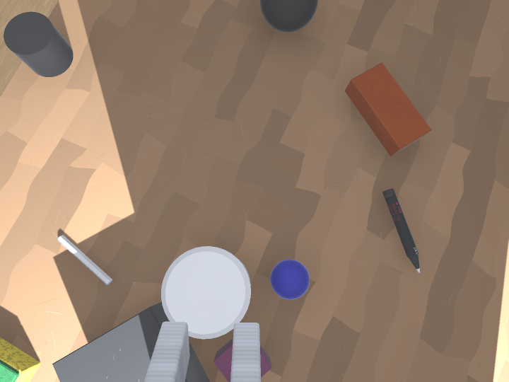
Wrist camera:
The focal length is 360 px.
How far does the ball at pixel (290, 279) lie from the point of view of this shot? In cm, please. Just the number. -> 34.4
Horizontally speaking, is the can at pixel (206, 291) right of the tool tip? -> No
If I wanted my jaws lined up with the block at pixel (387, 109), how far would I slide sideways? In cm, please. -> right: 15.9
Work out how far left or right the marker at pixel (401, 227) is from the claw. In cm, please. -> right: 17.2
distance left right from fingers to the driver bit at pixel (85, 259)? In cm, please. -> left: 16.3
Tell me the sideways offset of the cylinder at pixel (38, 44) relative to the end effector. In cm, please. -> left: 21.6
